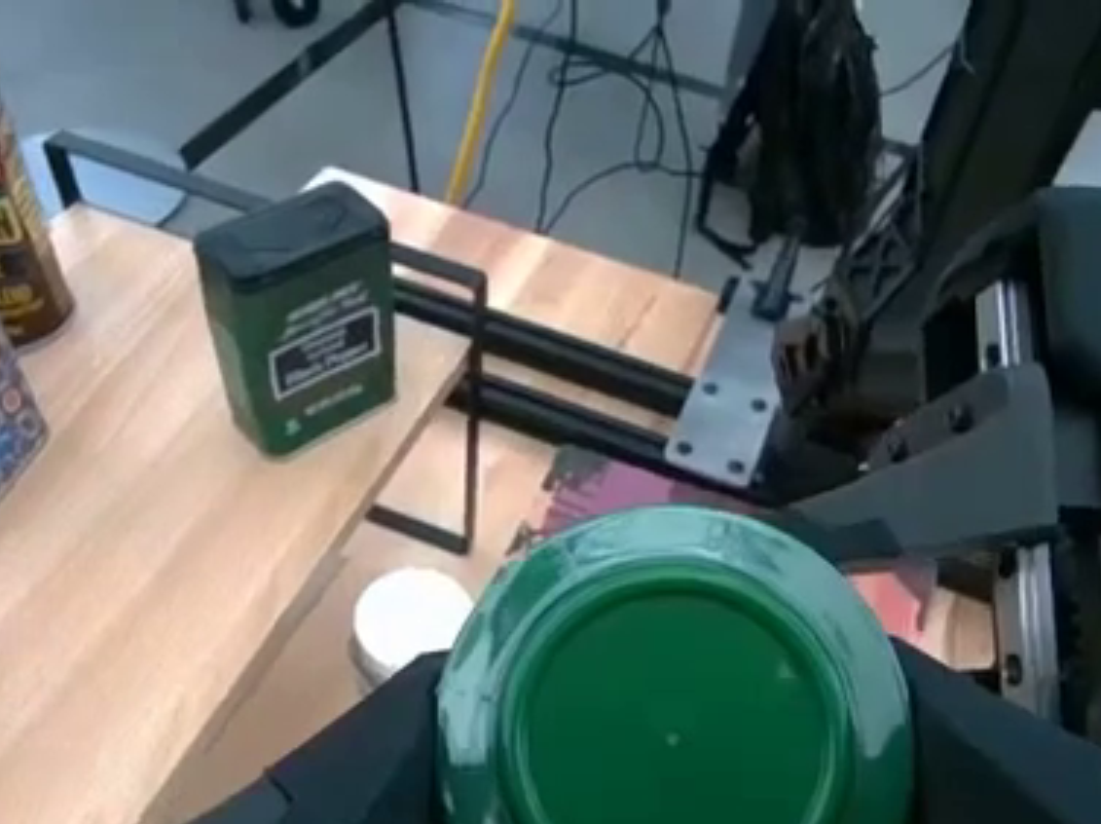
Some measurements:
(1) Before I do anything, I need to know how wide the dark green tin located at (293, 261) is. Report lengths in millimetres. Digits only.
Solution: 62
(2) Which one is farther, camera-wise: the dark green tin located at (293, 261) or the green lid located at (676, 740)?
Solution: dark green tin
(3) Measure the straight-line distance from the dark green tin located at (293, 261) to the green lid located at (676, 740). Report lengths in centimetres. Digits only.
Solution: 24.8
